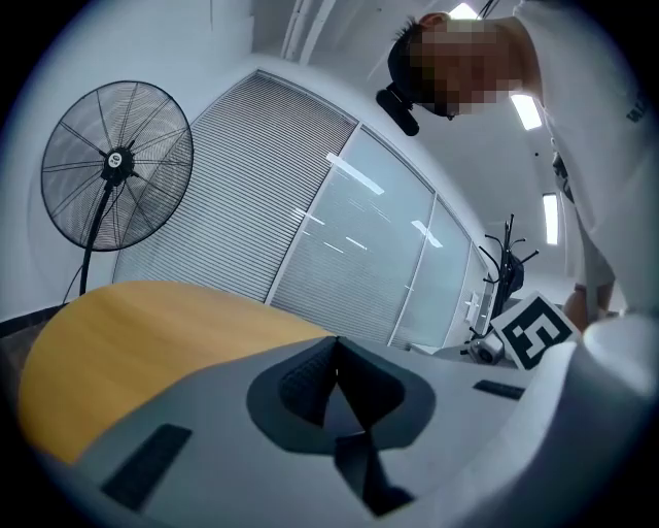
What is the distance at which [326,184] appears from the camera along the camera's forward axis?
1.014 meters

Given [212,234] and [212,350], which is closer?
[212,350]

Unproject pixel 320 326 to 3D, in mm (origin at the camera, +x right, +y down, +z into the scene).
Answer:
(-78, 448, 1031)

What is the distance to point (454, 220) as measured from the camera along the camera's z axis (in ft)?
5.437

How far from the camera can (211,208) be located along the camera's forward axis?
764 millimetres

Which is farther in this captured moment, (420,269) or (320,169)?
(420,269)

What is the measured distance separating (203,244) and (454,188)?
2755 mm

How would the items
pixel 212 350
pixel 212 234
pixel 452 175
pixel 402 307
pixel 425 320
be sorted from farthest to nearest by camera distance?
1. pixel 452 175
2. pixel 425 320
3. pixel 402 307
4. pixel 212 234
5. pixel 212 350

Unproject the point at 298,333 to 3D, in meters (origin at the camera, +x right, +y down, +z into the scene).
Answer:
(-0.135, 0.286, 0.578)

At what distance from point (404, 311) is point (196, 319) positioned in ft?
4.822

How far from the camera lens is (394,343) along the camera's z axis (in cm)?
130.2

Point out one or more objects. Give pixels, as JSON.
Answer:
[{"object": "standing fan", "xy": [114, 166]}]

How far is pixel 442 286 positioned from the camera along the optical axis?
5.104 ft

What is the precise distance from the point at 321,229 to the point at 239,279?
607 mm

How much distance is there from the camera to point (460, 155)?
159.5 cm

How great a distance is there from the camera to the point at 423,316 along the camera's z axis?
4.738ft

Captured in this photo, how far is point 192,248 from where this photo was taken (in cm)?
72.8

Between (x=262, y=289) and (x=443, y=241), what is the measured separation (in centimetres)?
186.0
